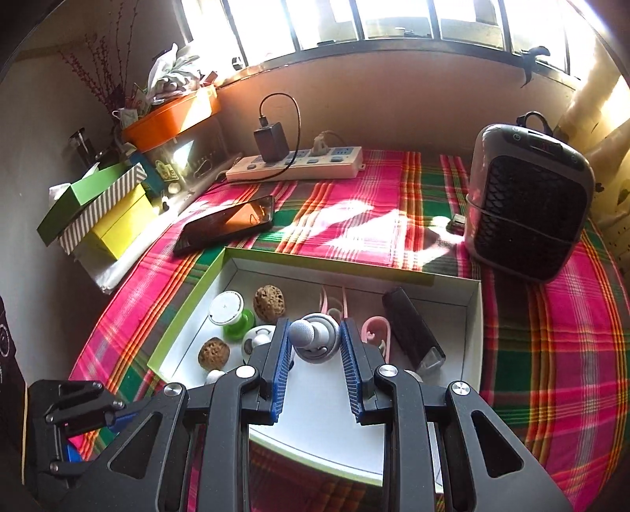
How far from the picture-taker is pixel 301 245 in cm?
27.1

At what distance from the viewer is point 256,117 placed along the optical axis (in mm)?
501

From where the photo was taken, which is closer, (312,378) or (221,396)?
(221,396)

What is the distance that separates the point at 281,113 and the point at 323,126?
106mm

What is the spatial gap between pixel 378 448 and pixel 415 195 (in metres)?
0.290

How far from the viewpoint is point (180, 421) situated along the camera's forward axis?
0.054m

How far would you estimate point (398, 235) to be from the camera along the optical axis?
24.9 centimetres

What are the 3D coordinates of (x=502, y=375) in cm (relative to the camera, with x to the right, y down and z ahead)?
(14.4, 8.5, 12.8)

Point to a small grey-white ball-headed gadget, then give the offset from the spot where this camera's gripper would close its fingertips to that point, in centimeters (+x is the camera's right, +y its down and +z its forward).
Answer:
(313, 341), offset (-0.1, -0.3, -2.8)

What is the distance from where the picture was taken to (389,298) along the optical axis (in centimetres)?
17.0

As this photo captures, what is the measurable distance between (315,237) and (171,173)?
46.0cm

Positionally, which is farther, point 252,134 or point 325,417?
point 252,134

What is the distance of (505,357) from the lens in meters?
0.136

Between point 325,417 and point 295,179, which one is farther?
point 295,179

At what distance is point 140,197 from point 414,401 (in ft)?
1.847

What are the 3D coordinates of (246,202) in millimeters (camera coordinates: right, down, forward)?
(-102, -94, 352)

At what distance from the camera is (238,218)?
1.070ft

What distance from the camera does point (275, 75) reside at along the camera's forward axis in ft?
1.325
